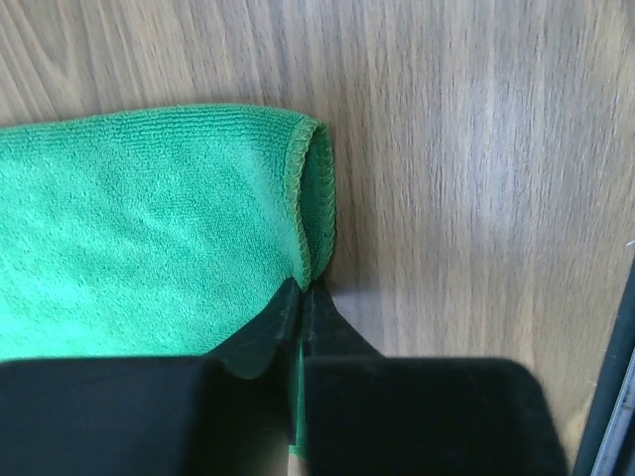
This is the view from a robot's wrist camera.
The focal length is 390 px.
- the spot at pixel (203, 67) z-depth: 12.1 cm
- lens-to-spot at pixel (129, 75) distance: 12.6 cm
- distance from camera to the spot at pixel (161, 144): 12.7 cm
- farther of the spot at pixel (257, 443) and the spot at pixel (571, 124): The spot at pixel (571, 124)
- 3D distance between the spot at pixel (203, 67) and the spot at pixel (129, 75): 2.6 cm
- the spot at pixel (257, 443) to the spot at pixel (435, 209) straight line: 9.5 cm
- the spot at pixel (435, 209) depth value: 13.0 cm
